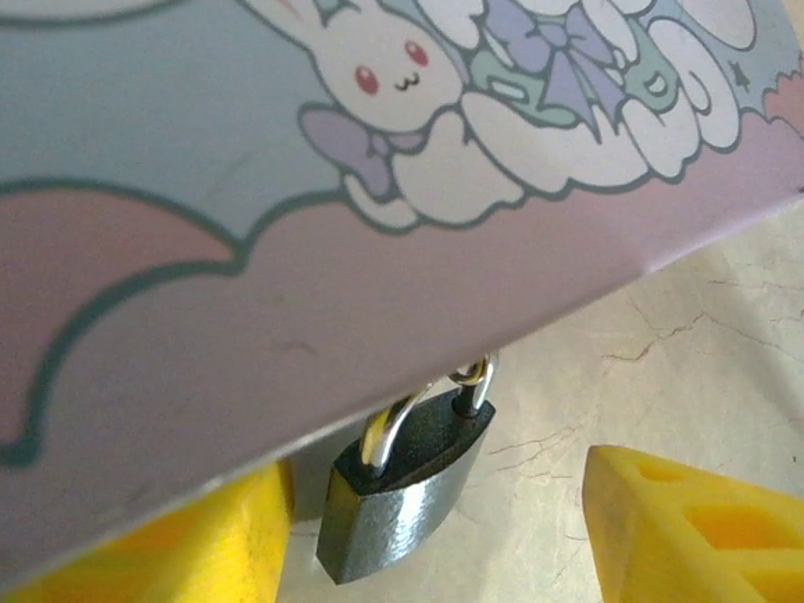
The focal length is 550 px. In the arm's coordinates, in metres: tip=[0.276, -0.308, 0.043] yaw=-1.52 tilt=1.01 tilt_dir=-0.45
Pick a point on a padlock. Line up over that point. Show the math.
Padlock: pixel (399, 478)
Going straight down, the gripper lands at: (437, 477)
Error right in the picture ≈ -0.009 m
Error up in the picture ≈ 0.000 m
Picture right, in the arm's axes = (cos(yaw), sin(yaw)) = (cos(-1.52), sin(-1.52)) = (0.051, -0.999)
Picture up, in the arm's axes = (-sin(yaw), cos(yaw)) = (0.999, 0.051)
Move = error right * picture right + error up * picture up = -0.009 * (0.051, -0.999) + 0.000 * (0.999, 0.051) = (0.000, 0.009) m
New position = tip + move = (0.276, -0.308) + (0.000, 0.009) = (0.276, -0.299) m
Distance to move = sqrt(0.000^2 + 0.009^2) = 0.009 m
Lined up already (within 0.02 m)? 0.009 < 0.02, so yes
